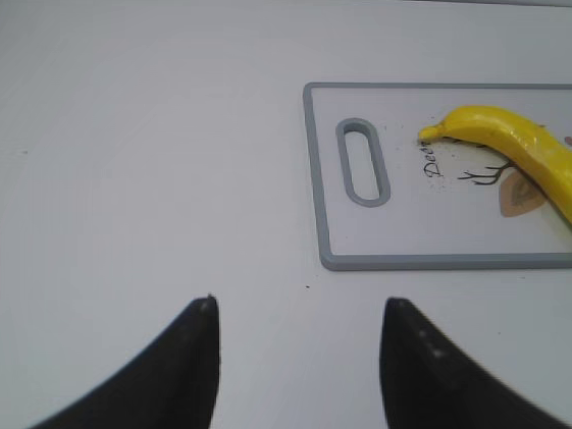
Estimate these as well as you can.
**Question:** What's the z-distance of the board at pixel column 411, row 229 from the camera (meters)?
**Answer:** 0.415 m

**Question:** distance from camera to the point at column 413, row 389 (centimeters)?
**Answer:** 9.5 cm

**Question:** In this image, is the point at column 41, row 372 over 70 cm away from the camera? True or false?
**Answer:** False

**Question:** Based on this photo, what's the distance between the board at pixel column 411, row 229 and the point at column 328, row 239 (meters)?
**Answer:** 0.071 m

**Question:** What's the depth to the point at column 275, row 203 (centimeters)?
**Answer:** 43.5 cm

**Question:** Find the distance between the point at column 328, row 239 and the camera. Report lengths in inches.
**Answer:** 16.0 in

